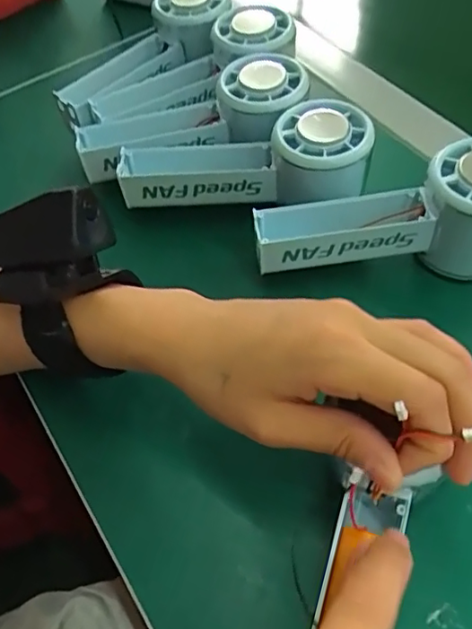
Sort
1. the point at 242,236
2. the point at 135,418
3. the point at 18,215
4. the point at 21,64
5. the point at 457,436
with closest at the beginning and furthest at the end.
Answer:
the point at 457,436 → the point at 18,215 → the point at 135,418 → the point at 242,236 → the point at 21,64

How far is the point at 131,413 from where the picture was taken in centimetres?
31.2

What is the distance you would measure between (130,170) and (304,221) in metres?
0.115

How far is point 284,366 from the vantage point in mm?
193

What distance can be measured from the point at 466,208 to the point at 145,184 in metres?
0.184

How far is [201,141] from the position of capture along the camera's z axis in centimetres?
36.4

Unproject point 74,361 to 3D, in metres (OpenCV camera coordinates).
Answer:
(-0.076, 0.022, 0.263)

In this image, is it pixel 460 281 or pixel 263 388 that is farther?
pixel 460 281

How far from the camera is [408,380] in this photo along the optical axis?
0.189 meters

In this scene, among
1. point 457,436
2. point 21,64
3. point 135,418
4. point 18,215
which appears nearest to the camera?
point 457,436

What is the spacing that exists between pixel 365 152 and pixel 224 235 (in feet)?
0.319

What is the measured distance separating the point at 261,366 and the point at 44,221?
4.49 inches

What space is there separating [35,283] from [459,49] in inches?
20.97

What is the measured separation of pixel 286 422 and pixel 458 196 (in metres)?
0.162

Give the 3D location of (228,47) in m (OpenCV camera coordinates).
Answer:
(-0.005, -0.177, 0.384)

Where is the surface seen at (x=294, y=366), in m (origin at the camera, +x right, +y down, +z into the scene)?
(0.020, 0.018, 0.192)

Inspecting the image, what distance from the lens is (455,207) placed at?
29.4 cm

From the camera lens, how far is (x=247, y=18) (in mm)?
418

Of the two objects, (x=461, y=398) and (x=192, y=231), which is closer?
(x=461, y=398)

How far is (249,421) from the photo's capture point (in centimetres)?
20.7

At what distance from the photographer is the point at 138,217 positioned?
14.21 inches

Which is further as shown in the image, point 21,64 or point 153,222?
point 21,64

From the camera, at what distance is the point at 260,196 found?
0.353 m
